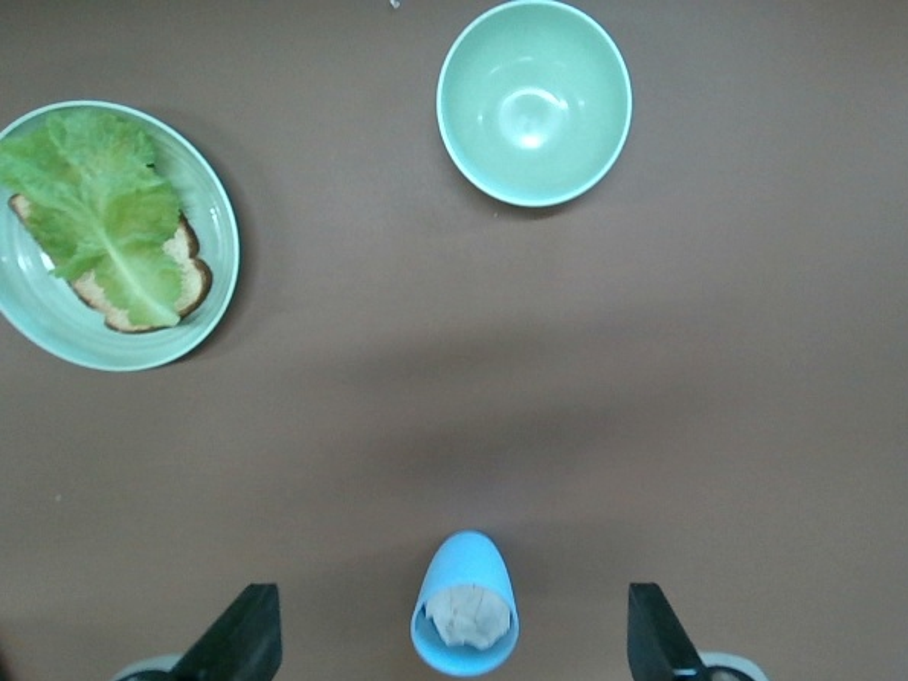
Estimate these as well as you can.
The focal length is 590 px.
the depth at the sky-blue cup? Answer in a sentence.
Relative to the camera, the sky-blue cup sits at a depth of 46.0 cm.
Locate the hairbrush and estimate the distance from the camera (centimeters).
The camera can't see the hairbrush from here.
